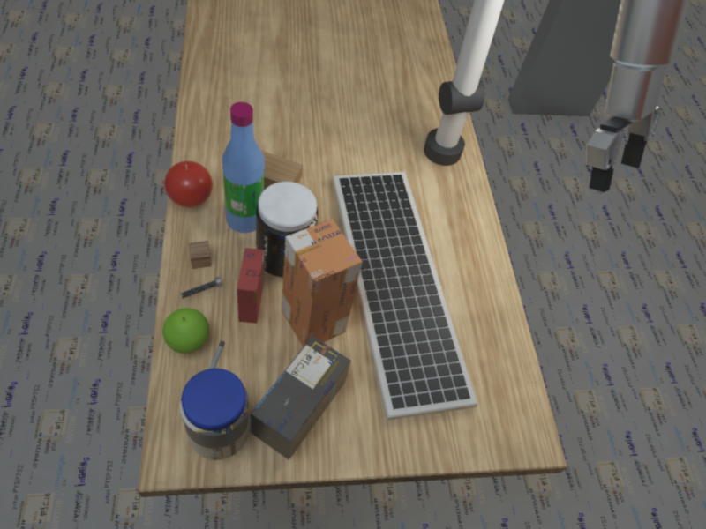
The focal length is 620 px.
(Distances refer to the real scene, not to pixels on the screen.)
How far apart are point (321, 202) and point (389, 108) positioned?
0.28 m

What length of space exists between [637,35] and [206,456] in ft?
2.21

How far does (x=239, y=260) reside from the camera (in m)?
0.96

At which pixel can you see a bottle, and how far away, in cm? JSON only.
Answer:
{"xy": [242, 170], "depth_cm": 87.4}

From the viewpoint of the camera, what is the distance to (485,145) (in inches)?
96.59

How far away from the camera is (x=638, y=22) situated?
0.60 metres

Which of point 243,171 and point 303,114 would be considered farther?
point 303,114

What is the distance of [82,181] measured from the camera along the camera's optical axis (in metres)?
2.11

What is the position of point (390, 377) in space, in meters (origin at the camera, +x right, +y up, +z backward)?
(0.052, -0.157, -0.862)

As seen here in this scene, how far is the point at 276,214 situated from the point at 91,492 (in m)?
1.11

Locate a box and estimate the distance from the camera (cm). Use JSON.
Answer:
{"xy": [299, 397], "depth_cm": 77.1}

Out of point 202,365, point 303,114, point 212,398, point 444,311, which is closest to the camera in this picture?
point 212,398

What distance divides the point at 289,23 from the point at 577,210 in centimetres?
143.6

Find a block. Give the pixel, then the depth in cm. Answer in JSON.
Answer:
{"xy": [199, 255], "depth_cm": 92.2}

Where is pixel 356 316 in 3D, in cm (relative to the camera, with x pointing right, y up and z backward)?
(0.6, -7.7, -93.0)

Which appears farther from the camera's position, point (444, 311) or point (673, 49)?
point (444, 311)

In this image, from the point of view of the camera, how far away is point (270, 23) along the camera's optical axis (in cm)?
130.1

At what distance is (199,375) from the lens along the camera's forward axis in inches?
28.51

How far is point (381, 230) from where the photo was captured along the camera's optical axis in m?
1.01

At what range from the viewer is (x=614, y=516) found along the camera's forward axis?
1.69 metres
